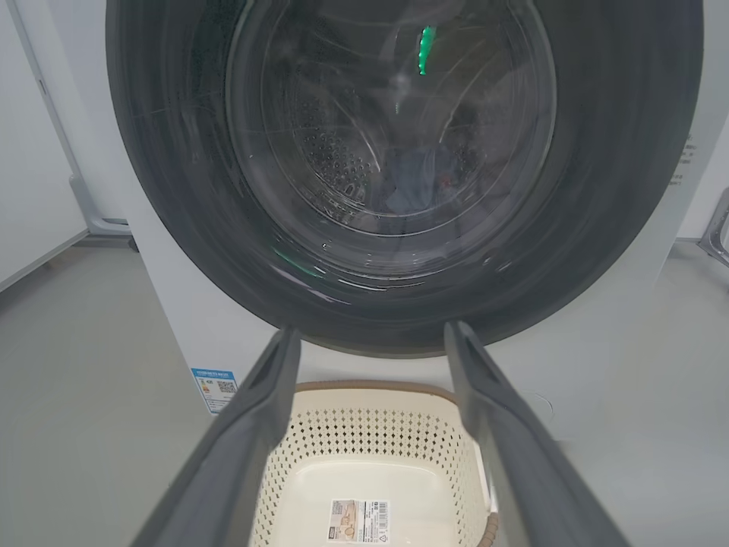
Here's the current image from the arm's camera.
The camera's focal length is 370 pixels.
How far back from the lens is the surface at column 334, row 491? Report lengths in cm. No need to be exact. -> 53 cm
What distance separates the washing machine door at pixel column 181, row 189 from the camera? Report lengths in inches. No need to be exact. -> 16 in
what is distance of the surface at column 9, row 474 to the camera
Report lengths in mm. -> 542 mm
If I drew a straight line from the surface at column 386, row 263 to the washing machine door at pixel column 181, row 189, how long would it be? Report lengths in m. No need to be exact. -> 0.24 m
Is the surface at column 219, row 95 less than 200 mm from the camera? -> no
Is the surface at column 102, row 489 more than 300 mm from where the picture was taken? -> yes
